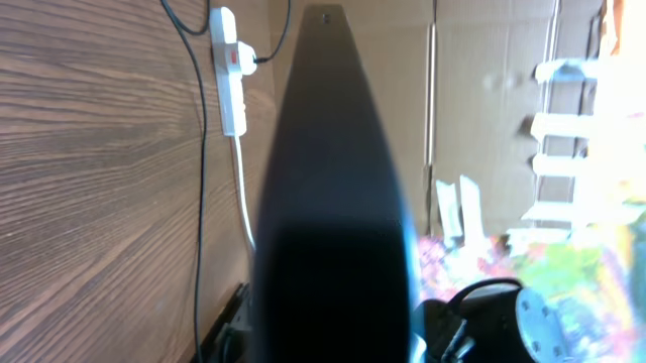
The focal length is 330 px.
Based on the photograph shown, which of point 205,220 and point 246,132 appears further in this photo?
point 246,132

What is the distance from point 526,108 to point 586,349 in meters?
0.837

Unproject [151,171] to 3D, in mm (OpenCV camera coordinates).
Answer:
(-193, -11, 367)

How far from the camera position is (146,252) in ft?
1.160

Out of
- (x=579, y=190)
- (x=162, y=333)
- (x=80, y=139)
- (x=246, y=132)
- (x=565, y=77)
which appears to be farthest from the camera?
(x=579, y=190)

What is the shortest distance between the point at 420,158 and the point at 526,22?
17.42 inches

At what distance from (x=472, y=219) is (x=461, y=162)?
0.179m

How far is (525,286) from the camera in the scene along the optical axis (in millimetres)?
247

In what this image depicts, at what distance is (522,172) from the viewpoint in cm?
94.2

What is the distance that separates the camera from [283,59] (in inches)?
36.26

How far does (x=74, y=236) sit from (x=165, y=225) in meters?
0.125

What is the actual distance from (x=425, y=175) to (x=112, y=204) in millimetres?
823

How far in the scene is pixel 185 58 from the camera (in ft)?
1.453

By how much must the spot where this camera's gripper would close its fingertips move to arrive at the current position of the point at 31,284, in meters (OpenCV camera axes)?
(-0.205, 0.039, 0.133)

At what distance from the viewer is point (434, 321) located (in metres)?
0.276

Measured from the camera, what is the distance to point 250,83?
0.723 metres

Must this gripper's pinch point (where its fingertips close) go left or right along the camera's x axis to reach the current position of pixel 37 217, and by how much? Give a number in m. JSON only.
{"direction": "left", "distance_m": 0.205}

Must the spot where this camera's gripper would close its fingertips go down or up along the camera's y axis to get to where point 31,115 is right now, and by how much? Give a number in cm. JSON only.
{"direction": "up", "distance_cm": 8.1}

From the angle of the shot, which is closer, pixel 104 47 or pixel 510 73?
pixel 104 47

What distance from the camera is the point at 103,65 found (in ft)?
0.981

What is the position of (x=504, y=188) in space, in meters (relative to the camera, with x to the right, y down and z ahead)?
(0.528, 0.018, 0.956)

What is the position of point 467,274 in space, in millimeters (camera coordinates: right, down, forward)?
(456, 294, 1034)

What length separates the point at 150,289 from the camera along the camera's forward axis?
36.0 centimetres

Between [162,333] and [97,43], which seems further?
[162,333]

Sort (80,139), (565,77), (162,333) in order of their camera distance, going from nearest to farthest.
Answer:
(80,139)
(162,333)
(565,77)

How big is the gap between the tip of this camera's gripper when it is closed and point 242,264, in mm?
580

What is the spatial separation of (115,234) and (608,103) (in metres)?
1.155
